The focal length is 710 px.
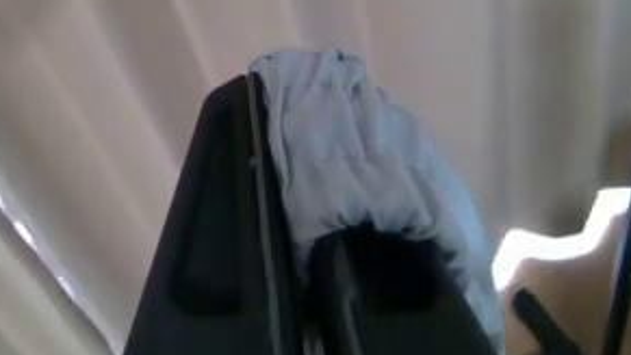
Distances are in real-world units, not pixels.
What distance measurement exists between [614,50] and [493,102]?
0.622ft

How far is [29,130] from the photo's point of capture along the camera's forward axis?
72.5cm

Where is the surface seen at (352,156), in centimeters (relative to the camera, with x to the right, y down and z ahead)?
(0.4, -0.3, 9.1)

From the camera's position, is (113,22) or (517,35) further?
(517,35)

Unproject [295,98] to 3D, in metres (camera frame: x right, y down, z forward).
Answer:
(-0.003, -0.011, 0.097)

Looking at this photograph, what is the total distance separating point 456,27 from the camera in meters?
0.84

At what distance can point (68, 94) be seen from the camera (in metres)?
0.72

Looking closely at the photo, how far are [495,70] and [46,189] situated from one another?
22.18 inches

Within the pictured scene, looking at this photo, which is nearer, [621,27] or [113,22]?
[113,22]

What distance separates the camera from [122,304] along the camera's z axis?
3.149 feet

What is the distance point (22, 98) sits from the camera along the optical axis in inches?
27.68

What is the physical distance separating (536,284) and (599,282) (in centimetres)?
9.6

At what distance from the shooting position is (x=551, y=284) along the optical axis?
1.24 m

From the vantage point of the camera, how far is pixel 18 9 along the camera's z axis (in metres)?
0.64

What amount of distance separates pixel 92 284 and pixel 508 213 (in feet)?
2.15

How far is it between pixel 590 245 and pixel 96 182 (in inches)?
33.55

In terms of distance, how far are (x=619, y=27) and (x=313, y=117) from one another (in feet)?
3.21

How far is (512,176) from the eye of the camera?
1105 mm

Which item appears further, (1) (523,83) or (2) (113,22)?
(1) (523,83)

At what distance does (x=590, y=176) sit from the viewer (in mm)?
1187

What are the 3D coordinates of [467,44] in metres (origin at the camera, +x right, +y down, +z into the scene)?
(0.176, -0.160, 0.867)
